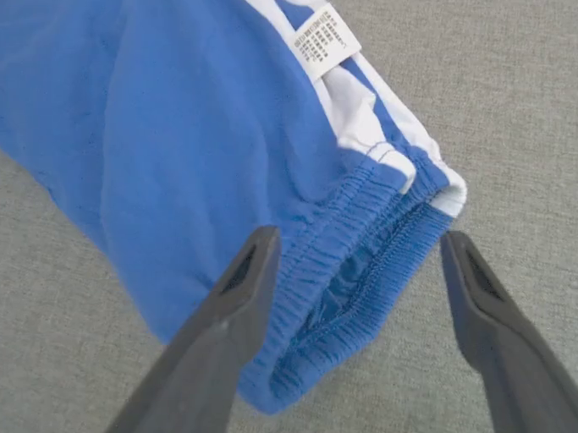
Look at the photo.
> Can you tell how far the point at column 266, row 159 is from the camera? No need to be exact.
The depth is 16 cm.
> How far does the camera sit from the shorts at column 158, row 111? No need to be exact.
Estimated at 18 cm.
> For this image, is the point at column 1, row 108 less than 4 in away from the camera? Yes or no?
no
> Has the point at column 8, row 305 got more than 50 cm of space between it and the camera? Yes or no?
no
